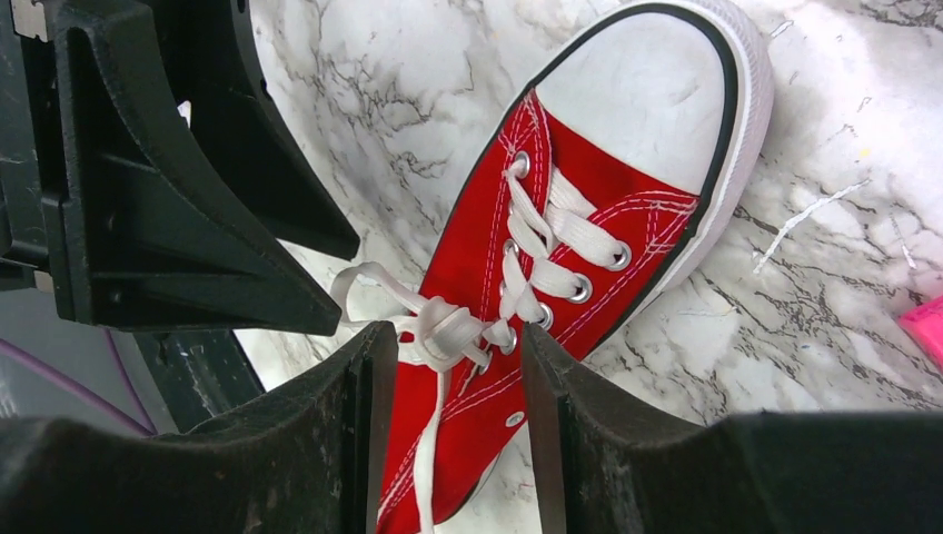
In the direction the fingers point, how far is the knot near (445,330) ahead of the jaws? 1.4 cm
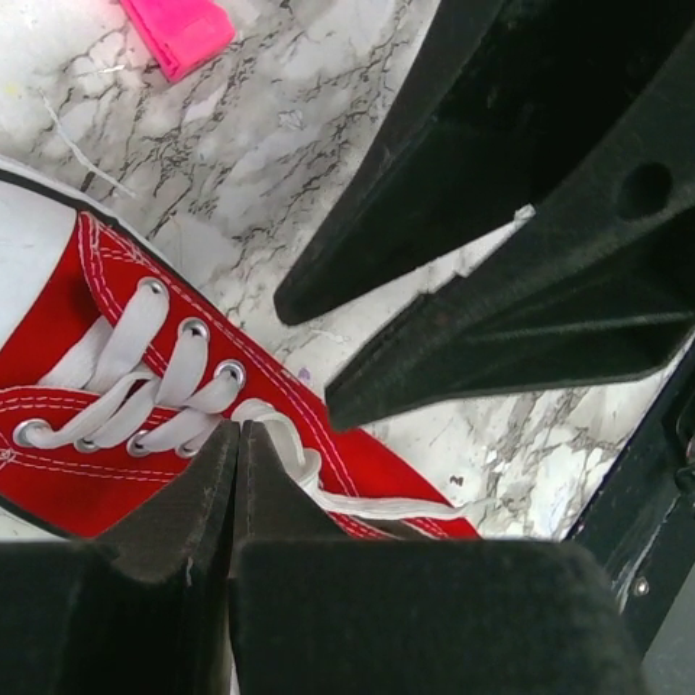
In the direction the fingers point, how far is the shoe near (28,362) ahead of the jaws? 2.0 cm
